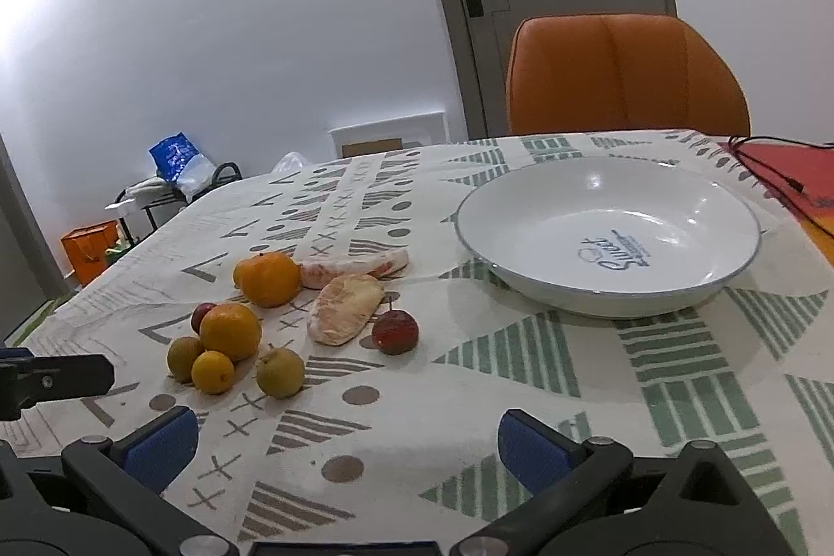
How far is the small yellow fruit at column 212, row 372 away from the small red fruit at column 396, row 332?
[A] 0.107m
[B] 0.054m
A
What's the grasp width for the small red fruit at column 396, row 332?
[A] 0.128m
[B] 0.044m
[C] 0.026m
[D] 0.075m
C
